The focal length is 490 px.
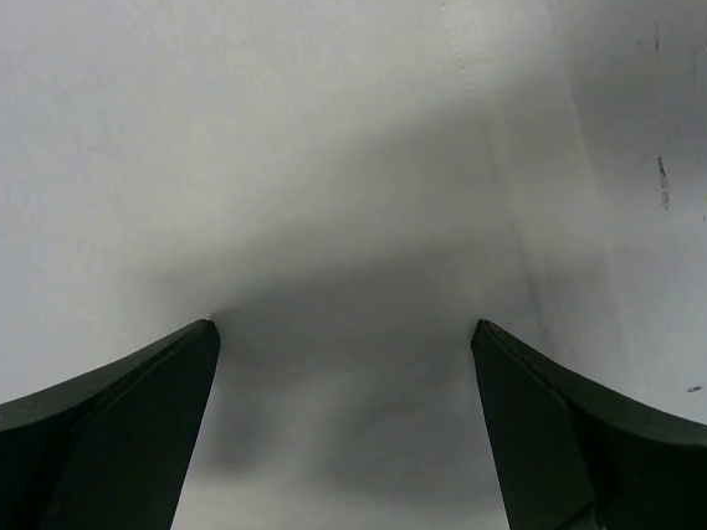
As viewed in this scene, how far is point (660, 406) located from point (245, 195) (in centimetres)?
14.6

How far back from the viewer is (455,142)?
0.134m

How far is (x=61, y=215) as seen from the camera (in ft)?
0.465

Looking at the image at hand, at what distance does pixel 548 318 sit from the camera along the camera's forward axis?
0.146 meters

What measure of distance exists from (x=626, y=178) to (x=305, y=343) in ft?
0.344

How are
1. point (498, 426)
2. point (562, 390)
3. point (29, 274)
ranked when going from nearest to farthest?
point (562, 390) < point (498, 426) < point (29, 274)

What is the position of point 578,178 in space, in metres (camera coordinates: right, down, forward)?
(0.063, -0.024, 0.135)

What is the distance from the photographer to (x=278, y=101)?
132 mm

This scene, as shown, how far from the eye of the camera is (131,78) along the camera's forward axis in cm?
13.2

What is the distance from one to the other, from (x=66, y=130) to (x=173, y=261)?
0.045 m

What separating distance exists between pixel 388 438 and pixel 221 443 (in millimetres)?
55

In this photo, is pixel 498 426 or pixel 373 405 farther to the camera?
pixel 373 405

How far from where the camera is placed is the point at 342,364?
151 millimetres

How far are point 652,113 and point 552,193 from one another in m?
0.033

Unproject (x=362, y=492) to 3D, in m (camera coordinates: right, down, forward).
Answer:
(0.003, 0.077, 0.163)

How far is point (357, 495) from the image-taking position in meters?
0.163

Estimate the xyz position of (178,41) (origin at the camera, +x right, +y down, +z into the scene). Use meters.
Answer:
(-0.046, -0.058, 0.129)

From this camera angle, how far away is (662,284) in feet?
0.466

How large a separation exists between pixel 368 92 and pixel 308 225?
0.040m

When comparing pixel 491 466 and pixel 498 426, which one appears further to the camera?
pixel 491 466

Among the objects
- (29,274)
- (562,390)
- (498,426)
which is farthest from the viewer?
(29,274)

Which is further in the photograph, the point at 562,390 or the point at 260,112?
the point at 260,112

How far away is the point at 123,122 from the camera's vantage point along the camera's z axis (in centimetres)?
13.5
